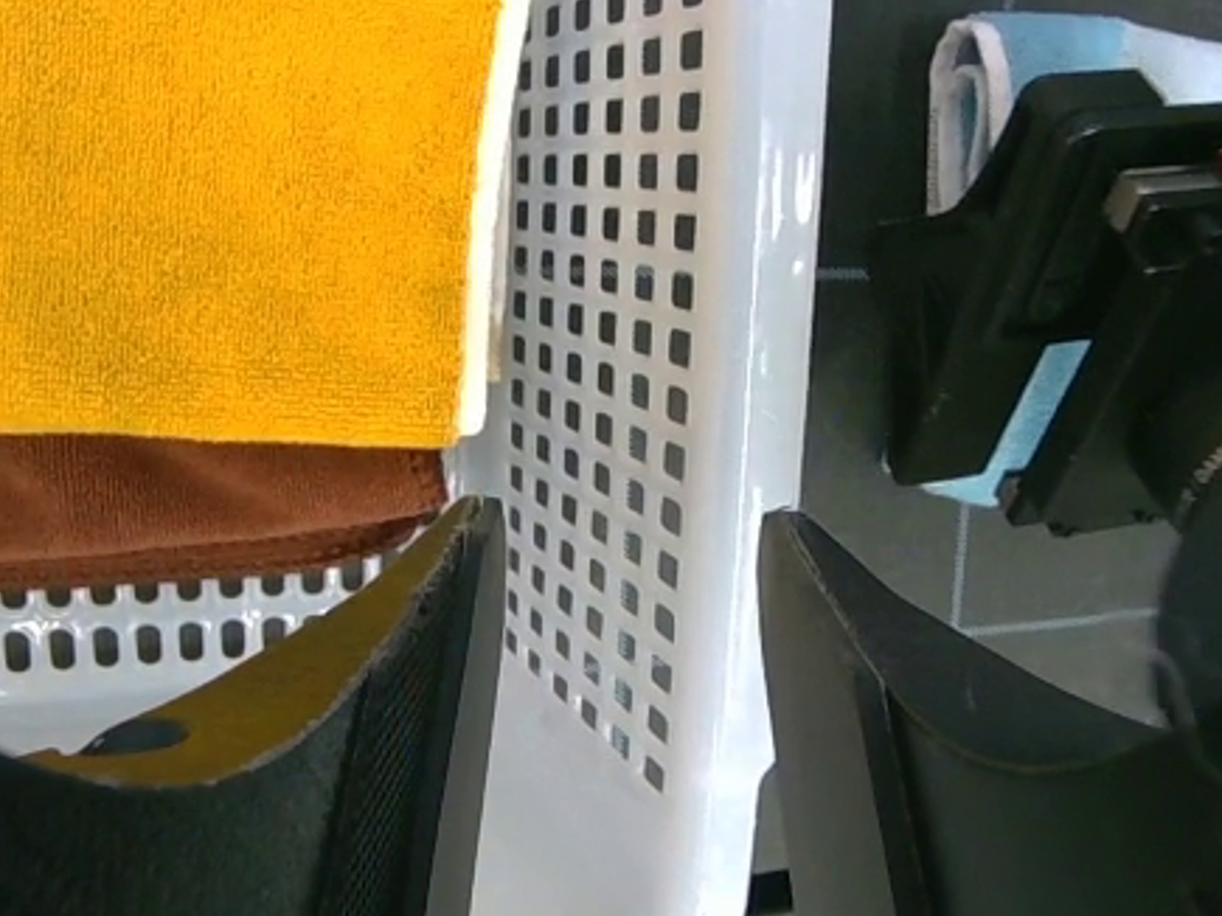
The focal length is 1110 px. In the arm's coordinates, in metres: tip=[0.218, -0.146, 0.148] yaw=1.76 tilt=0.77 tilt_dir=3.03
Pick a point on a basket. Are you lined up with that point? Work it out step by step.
Basket: pixel (636, 453)
Where the gripper would land if lowered straight down: (500, 406)
Offset right in the picture ≈ 0.018 m
Offset up in the picture ≈ -0.002 m
Picture right, in the arm's axes = (cos(yaw), sin(yaw)) = (cos(1.76), sin(1.76)) = (-0.188, 0.982)
Picture up, in the arm's axes = (-sin(yaw), cos(yaw)) = (-0.982, -0.188)
Move = offset right * picture right + offset up * picture up = 0.018 * (-0.188, 0.982) + (-0.002) * (-0.982, -0.188) = (-0.001, 0.018) m
Goal = tip + move = (0.218, -0.146) + (-0.001, 0.018) = (0.217, -0.128) m
Distance to move = sqrt((-0.001)^2 + 0.018^2) = 0.018 m
Lined up (within 0.02 m)? 0.018 < 0.02, so yes
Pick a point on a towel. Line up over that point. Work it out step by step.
Towel: pixel (136, 51)
Where the gripper would land if lowered straight down: (500, 406)
Offset right in the picture ≈ -0.070 m
Offset up in the picture ≈ 0.072 m
Picture right, in the arm's axes = (cos(yaw), sin(yaw)) = (cos(1.76), sin(1.76)) = (-0.188, 0.982)
Picture up, in the arm's axes = (-sin(yaw), cos(yaw)) = (-0.982, -0.188)
Move = offset right * picture right + offset up * picture up = -0.070 * (-0.188, 0.982) + 0.072 * (-0.982, -0.188) = (-0.058, -0.082) m
Goal = tip + move = (0.218, -0.146) + (-0.058, -0.082) = (0.160, -0.228) m
Distance to move = sqrt((-0.058)^2 + (-0.082)^2) = 0.100 m
Lined up before the move (within 0.02 m)? 0.100 >= 0.02, so no
